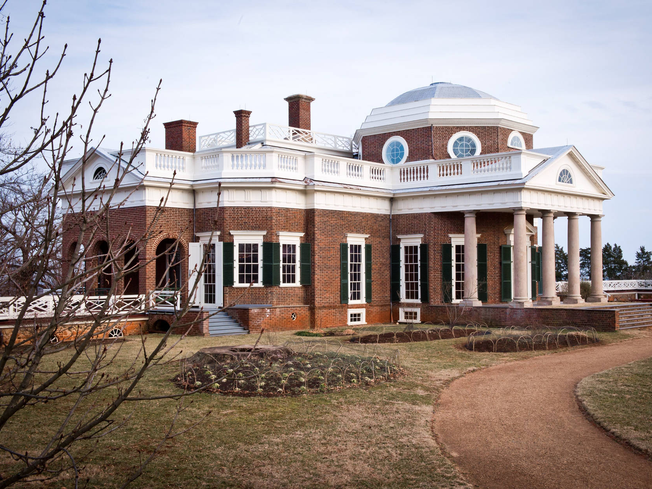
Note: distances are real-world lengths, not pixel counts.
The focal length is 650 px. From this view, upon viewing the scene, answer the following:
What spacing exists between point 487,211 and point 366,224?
4683 mm

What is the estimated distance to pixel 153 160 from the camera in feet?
71.9

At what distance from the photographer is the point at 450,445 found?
8681mm

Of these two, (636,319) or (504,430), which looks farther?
(636,319)

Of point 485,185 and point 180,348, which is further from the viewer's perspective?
point 485,185

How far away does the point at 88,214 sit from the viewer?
4.39 meters

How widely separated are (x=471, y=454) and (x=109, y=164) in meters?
18.5

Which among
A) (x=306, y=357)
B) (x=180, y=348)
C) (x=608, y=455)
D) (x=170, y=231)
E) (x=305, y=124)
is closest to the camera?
(x=608, y=455)

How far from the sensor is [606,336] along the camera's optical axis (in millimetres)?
19165

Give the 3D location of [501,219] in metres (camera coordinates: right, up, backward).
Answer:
(6.85, 0.96, -25.29)

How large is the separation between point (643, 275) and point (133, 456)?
4625cm

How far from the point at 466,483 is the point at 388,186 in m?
19.2

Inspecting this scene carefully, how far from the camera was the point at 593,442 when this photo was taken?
28.6 ft

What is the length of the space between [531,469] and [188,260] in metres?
15.3

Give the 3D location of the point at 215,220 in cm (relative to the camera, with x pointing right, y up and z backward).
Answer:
(-62, 14, -370)

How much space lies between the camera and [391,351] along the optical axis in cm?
1565

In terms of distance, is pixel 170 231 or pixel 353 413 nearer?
pixel 353 413

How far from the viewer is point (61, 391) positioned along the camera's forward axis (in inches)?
154

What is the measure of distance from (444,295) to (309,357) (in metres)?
11.6

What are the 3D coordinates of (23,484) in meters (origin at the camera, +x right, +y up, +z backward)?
(-3.20, -2.54, -7.01)

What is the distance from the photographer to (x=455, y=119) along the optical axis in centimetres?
2659

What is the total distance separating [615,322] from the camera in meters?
20.5

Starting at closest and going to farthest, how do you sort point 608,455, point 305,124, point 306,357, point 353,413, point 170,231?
point 608,455 < point 353,413 < point 306,357 < point 170,231 < point 305,124
